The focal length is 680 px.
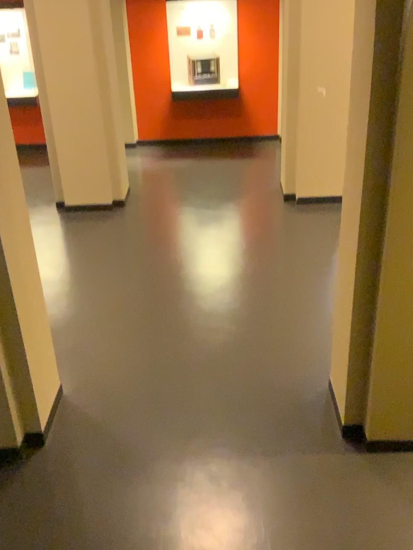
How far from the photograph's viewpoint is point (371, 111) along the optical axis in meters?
3.40

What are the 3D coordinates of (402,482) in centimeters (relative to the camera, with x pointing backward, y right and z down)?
(-392, 114, 120)

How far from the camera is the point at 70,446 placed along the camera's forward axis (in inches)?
171

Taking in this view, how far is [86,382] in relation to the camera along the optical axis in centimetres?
495

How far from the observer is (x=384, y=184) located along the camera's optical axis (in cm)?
356

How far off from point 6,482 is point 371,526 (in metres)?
2.15

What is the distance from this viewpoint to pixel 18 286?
400 centimetres

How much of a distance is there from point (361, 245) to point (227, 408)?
1.58 meters

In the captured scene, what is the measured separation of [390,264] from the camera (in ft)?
11.6

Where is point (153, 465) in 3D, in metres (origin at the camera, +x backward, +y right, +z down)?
(-4.13, -0.33, 1.17)

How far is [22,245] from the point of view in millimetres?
4063

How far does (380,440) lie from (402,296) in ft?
3.26

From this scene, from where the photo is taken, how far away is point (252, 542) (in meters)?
3.55

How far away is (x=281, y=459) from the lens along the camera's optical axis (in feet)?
13.6

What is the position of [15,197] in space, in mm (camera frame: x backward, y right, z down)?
(-3958, -1098, -446)
